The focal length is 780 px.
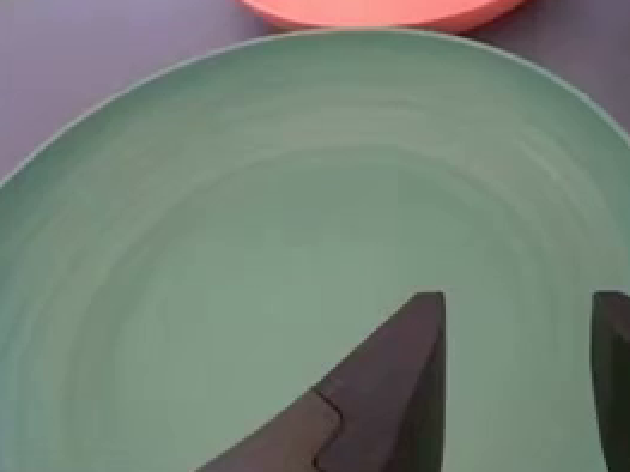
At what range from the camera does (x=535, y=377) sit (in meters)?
0.25

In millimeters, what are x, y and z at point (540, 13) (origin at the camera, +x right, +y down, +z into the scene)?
(113, -112, 372)

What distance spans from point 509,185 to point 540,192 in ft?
0.04

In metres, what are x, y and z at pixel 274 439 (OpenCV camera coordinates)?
(-0.003, 0.017, 0.067)

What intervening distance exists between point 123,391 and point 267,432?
222mm

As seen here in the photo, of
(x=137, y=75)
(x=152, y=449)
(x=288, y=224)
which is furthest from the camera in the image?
(x=137, y=75)

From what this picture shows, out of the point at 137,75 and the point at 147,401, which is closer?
the point at 147,401

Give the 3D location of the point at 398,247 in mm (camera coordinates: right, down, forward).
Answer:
(33, 4, 294)

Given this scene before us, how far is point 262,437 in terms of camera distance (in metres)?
0.07

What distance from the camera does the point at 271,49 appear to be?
0.33 meters

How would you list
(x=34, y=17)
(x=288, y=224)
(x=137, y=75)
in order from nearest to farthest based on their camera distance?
(x=288, y=224) < (x=137, y=75) < (x=34, y=17)

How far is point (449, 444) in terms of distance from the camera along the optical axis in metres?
0.24

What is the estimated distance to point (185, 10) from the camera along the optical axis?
0.43 metres

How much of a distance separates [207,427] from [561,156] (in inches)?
6.22

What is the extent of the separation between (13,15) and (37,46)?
0.135 ft

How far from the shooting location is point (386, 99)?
0.32m

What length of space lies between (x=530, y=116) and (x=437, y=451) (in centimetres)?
22.6

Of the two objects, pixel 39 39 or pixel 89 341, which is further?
pixel 39 39

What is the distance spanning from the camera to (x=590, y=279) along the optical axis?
261mm

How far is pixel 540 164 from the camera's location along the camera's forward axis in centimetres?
28.8

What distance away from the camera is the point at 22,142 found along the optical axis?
0.39 meters

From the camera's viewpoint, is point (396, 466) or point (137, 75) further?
point (137, 75)
